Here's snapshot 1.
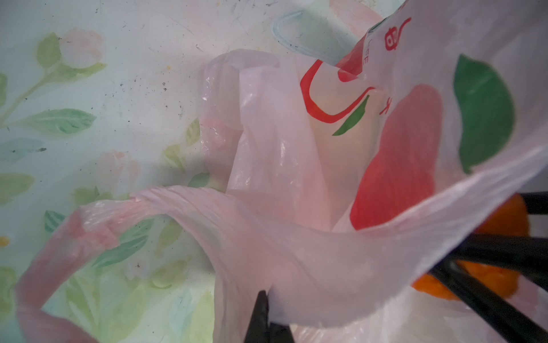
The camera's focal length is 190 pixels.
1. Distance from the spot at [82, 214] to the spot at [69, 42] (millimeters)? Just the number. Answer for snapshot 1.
169
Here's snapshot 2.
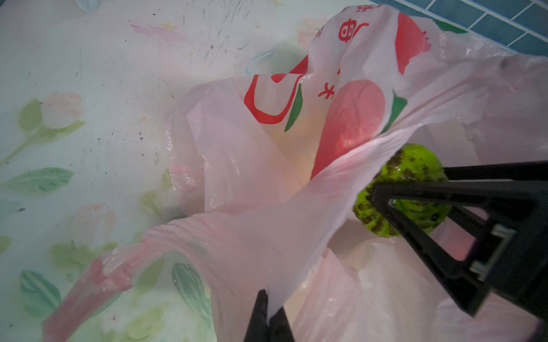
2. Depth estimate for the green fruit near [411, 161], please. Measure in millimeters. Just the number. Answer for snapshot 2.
122
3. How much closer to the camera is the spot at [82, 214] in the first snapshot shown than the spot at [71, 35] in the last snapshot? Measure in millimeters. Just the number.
71
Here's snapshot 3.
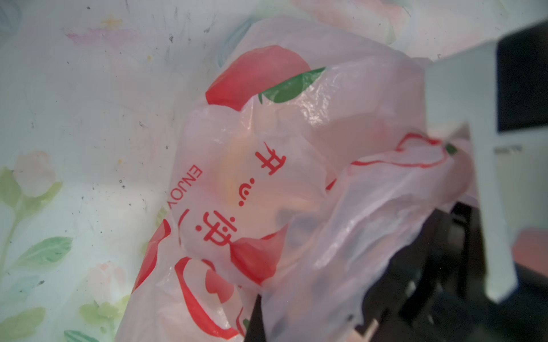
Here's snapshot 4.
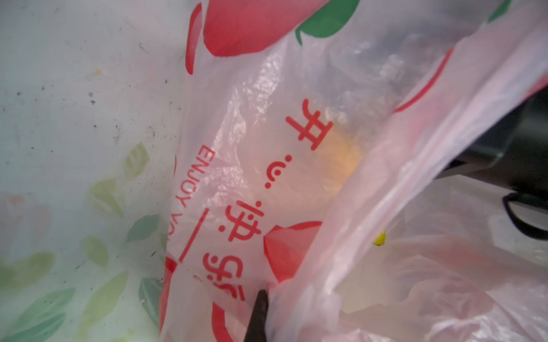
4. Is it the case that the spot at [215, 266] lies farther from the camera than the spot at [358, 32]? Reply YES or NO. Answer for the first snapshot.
NO
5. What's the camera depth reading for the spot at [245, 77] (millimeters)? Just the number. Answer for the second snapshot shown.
279
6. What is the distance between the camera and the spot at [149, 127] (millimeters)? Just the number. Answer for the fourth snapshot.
175
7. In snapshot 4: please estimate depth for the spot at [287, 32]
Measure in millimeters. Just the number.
85
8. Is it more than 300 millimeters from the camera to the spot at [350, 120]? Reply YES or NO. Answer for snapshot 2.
NO
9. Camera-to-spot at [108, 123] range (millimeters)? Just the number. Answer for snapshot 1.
193
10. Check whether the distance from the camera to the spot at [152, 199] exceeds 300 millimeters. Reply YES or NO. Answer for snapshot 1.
NO
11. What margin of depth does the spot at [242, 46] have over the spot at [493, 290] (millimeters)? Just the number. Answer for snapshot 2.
226
